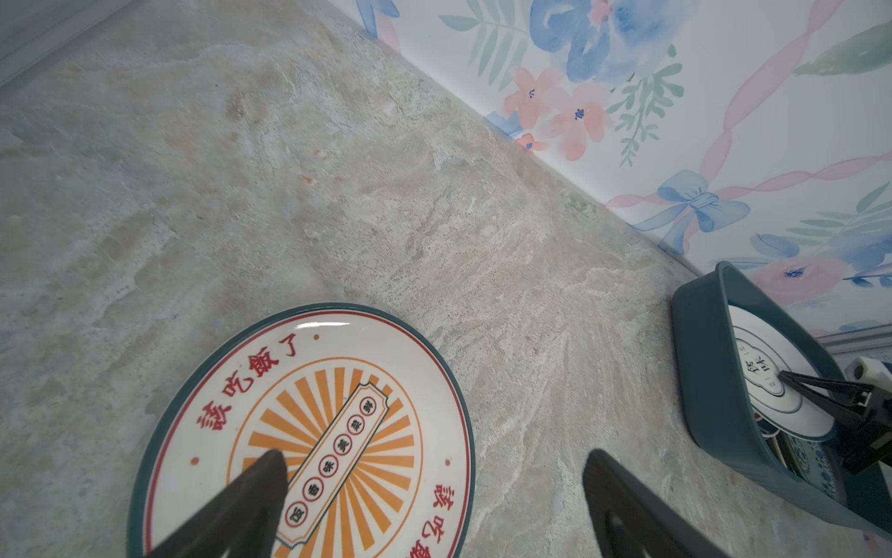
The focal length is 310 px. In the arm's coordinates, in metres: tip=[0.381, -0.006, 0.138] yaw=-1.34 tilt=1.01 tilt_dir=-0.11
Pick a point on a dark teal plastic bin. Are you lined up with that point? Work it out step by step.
Dark teal plastic bin: at (723, 427)
Going straight down, the gripper lands at: (348, 454)
Offset right in the picture: about 0.386 m
Offset up in the picture: about 0.020 m
Picture right, in the arm's axes = (cos(yaw), sin(yaw)) = (cos(-1.34), sin(-1.34)) = (0.229, -0.973)
Picture up, in the arm's axes = (-sin(yaw), cos(yaw)) = (0.973, 0.229)
Move = offset right * picture right + offset up * picture up = 0.386 * (0.229, -0.973) + 0.020 * (0.973, 0.229) = (0.108, -0.371) m
Goal = tip + move = (0.381, -0.006) + (0.108, -0.371) = (0.489, -0.377) m
Length of the move = sqrt(0.108^2 + (-0.371)^2) = 0.386 m
Lined up (within 0.02 m)? 0.386 >= 0.02, so no
